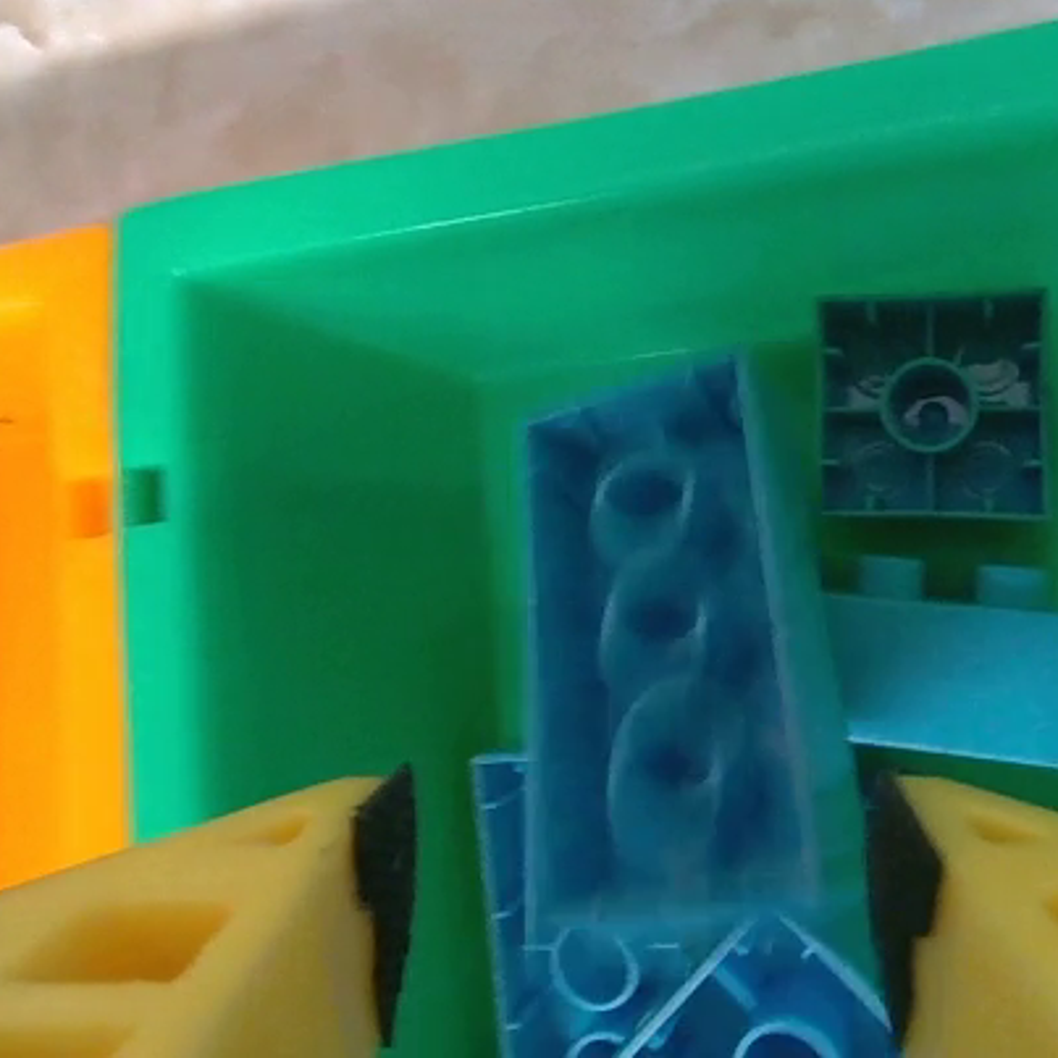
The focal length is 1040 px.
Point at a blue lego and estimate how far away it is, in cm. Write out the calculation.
Position in the image: (933, 413)
Edge pixels: (824, 407), (1044, 404)
Apparent span = sqrt((1044 - 824)^2 + (407 - 404)^2) = 220 px
Real span: about 3.0 cm
Depth = focal length * real span / apparent span = 1040 * 3.0 / 220 = 14.2 cm
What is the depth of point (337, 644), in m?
0.140
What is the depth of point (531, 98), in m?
0.196
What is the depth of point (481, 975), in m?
0.165
